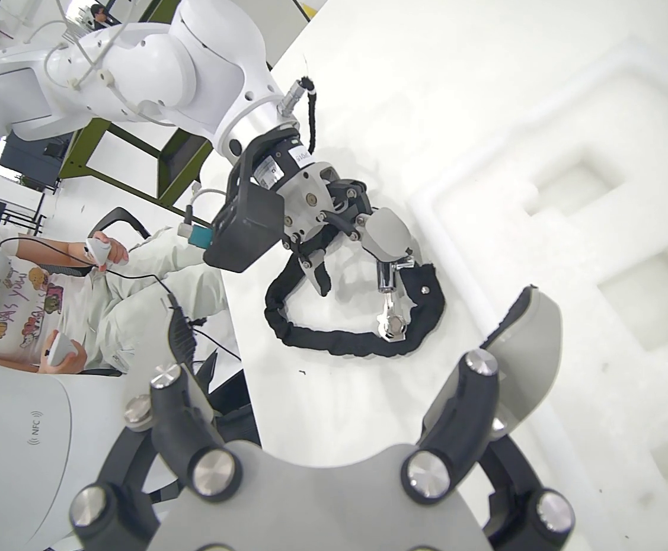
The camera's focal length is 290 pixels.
(1) What's the depth of pixel (357, 205) in this frame? Tell me briefly.
Solution: Depth: 25.3 cm.
(2) the depth at pixel (272, 274)? Tell me briefly.
Solution: It's 41.6 cm away.
(3) What's the distance from my viewpoint to pixel (50, 324)? Tell me briefly.
Solution: It's 72.4 cm away.
(4) If you measured from the camera, how much farther would pixel (135, 31) be than pixel (194, 393)? Tell me briefly.
Solution: Approximately 14.5 cm.
